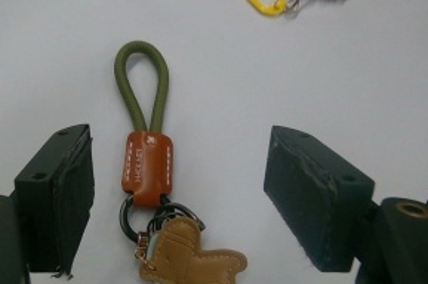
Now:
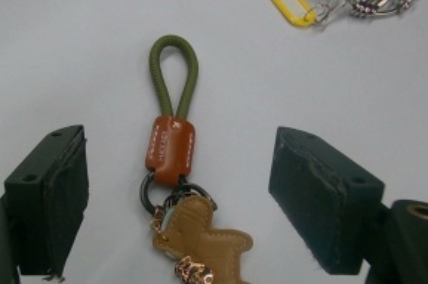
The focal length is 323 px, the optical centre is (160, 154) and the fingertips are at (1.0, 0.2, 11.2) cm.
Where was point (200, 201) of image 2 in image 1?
[185, 223]
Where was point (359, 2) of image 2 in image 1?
out of view
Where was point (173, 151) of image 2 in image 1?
[150, 170]
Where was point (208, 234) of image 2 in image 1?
[198, 257]
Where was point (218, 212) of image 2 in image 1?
[206, 231]
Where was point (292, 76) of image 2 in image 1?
[269, 70]
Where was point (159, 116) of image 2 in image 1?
[132, 131]
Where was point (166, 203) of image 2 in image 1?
[150, 227]
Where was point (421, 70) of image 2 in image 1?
[401, 49]
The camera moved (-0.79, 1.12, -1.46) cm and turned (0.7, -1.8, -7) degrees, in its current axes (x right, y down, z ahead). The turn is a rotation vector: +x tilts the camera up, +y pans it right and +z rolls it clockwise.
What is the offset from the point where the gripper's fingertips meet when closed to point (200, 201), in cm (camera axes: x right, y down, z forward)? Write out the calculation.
Same point in image 1: (185, 223)
Lens distortion: small
Corrected for the turn = (185, 223) rotated by (-0.7, 1.8, 7) degrees = (186, 230)
Disparity in y = 230 - 201 = 29 px
Pixels from centre = 230 - 154 = 76 px
Depth = (focal length * move down - pixels from centre * move ahead) / disparity = (323 * 1.12 - 76 * (-1.46)) / 29 = (361.76 - (-110.96)) / 29 = 472.72 / 29 = 16.3 cm
Right of the camera = (x - centre x) * depth / focal length = (200 - 160) * 16.3 / 323 = 2.0 cm
Down from the camera = (y - centre y) * depth / focal length = (201 - 154) * 16.3 / 323 = 2.4 cm
Offset = (right, down, depth) - fingertips = (2.0, 2.4, 16.3) - (1.0, 0.2, 11.2) = (1.0, 2.2, 5.1) cm
If I closed now, would that point be between the fingertips? no
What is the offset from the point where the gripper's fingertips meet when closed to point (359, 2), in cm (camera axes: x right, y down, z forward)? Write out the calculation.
Same point in image 1: out of view, so can't triangulate
Depth by eye ~ 24.4 cm
Right of the camera ~ 15.2 cm
Down from the camera ~ -11.7 cm
Offset = (right, down, depth) - fingertips = (15.2, -11.7, 24.4) - (1.0, 0.2, 11.2) = (14.2, -11.9, 13.2) cm
If I closed now, would that point be between the fingertips? no
